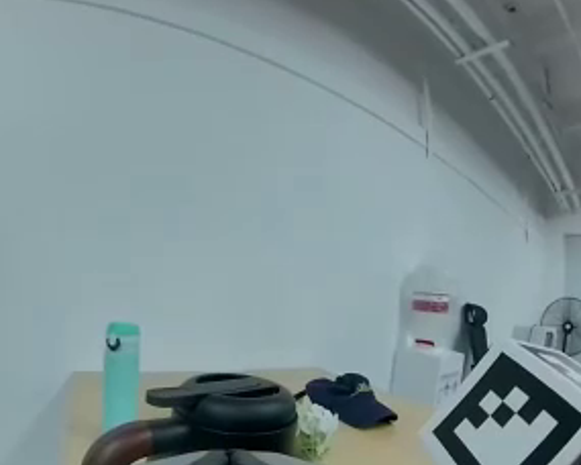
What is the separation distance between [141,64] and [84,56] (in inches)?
8.79

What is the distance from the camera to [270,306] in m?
1.307

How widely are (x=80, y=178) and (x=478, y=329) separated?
297.7cm

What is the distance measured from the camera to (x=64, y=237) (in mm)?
846

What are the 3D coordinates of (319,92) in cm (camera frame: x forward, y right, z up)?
(169.4, 16.8, 75.9)

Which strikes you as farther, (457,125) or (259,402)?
(457,125)

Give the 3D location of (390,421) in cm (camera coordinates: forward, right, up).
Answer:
(70.0, 27.6, -46.7)

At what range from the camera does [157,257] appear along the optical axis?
40.84 inches

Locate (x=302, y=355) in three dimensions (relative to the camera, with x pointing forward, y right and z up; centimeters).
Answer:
(138.5, 7.1, -57.3)

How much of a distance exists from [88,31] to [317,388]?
1532 millimetres

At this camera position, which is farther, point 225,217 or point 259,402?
point 225,217

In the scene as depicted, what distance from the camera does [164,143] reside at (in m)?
1.120

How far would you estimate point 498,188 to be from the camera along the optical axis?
330.7cm

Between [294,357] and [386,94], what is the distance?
1.802 metres

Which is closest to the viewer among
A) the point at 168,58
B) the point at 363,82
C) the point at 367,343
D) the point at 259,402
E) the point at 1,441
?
the point at 259,402

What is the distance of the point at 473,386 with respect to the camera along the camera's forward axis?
5.16 inches

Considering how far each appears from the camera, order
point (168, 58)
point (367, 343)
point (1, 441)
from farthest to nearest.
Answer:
point (367, 343)
point (168, 58)
point (1, 441)

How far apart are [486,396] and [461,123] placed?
131.10 inches

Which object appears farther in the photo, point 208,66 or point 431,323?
point 431,323

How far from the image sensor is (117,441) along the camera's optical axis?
0.133 m

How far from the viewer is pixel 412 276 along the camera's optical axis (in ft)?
6.527

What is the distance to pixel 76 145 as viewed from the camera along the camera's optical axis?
91.5 cm

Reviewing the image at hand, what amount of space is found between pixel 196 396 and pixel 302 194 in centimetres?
137.3
